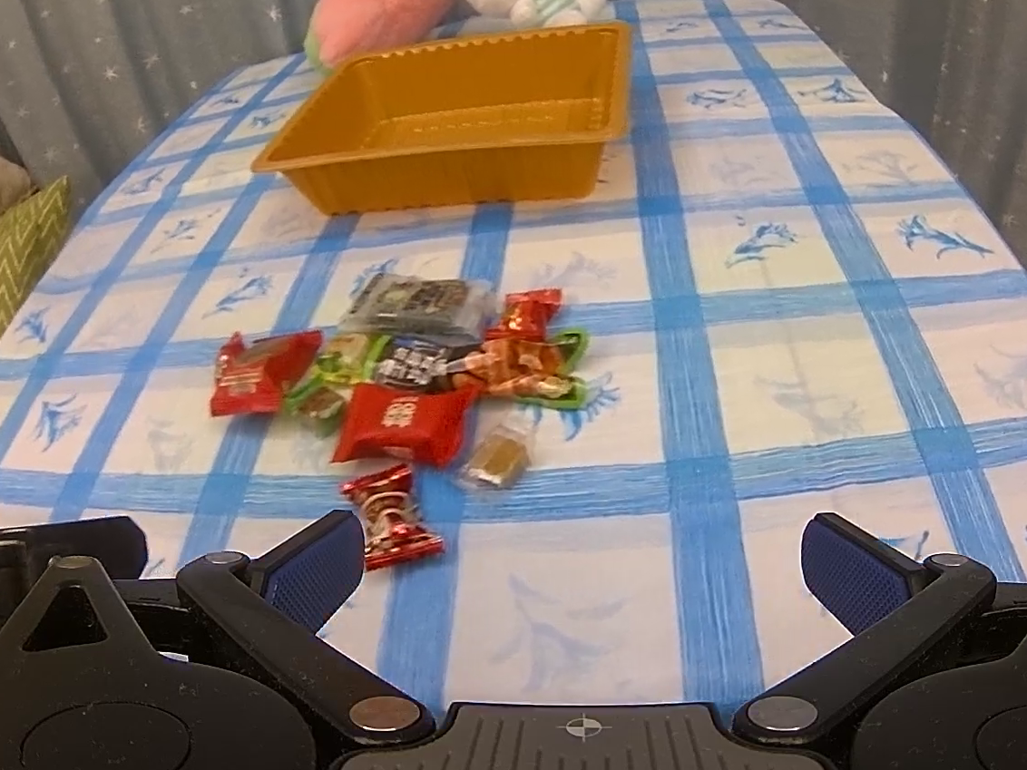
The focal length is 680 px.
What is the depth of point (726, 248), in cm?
40.2
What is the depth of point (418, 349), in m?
0.34
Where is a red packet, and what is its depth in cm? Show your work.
Pixel: (415, 425)
Edge pixels: (402, 458), (406, 392)
Size in the image = sqrt((406 - 402)^2 + (458 - 392)^2) = 66 px
Real size: about 3.1 cm
Depth = focal length * real size / size in the image = 680 * 3.1 / 66 = 31.9 cm
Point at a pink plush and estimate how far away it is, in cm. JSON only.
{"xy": [380, 4], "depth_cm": 64.1}
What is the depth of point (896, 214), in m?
0.41
